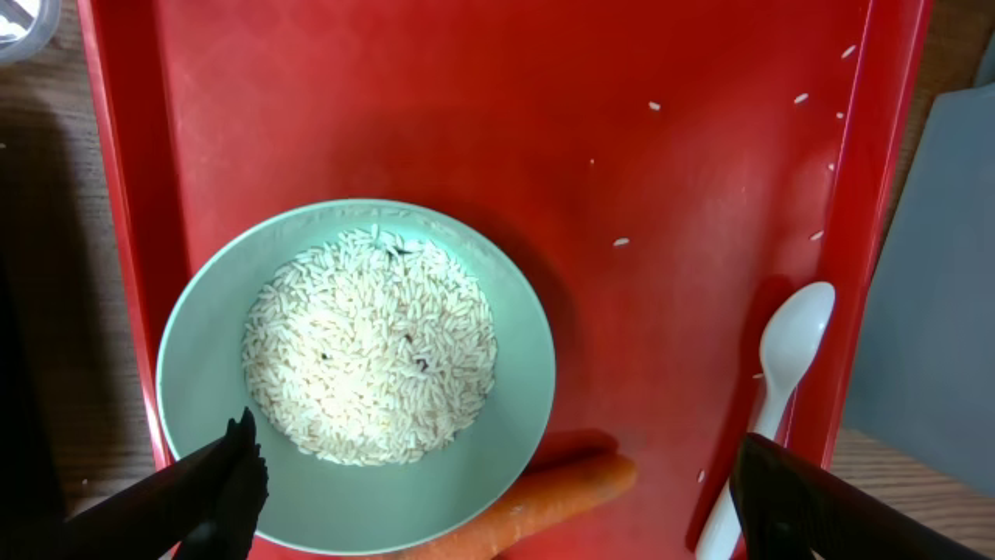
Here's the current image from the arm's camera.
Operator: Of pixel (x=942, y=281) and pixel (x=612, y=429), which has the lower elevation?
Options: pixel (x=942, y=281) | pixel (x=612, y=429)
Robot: pixel (x=612, y=429)
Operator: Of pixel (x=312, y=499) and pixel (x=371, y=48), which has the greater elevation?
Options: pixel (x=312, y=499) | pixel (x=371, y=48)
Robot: pixel (x=312, y=499)
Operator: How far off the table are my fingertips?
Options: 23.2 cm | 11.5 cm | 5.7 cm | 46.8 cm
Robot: 11.5 cm
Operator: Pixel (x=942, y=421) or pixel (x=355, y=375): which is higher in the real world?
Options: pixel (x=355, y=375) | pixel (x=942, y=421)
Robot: pixel (x=942, y=421)
